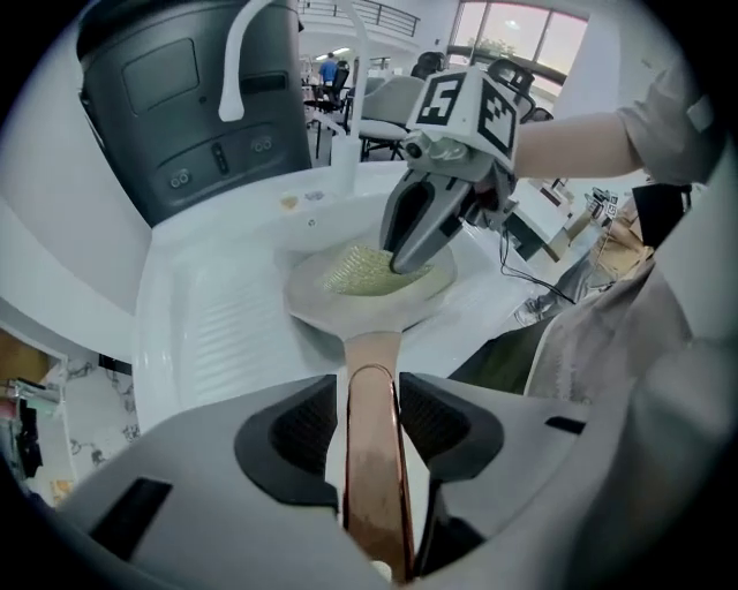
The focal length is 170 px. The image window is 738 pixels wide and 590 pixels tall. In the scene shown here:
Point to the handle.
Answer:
(373, 462)

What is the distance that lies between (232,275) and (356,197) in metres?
0.30

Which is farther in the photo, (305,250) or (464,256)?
(305,250)

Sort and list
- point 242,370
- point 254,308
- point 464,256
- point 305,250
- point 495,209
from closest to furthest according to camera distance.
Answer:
point 495,209
point 242,370
point 254,308
point 464,256
point 305,250

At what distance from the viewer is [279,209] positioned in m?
0.31

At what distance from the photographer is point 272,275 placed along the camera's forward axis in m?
0.29

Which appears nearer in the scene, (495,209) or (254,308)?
(495,209)

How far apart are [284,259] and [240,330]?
0.17 m

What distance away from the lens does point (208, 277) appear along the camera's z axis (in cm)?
26.6

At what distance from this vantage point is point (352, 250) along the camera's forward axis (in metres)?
0.15

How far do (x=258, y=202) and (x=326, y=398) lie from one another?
382 mm

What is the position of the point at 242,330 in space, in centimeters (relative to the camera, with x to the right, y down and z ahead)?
(-18.6, 5.6, 22.4)

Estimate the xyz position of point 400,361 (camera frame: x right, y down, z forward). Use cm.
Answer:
(3.8, 8.1, 19.4)

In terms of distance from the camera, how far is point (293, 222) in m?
0.32

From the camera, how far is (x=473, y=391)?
0.247 ft

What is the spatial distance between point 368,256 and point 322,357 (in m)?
0.15

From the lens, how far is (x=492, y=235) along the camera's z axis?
0.32 meters

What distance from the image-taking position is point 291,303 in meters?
0.27
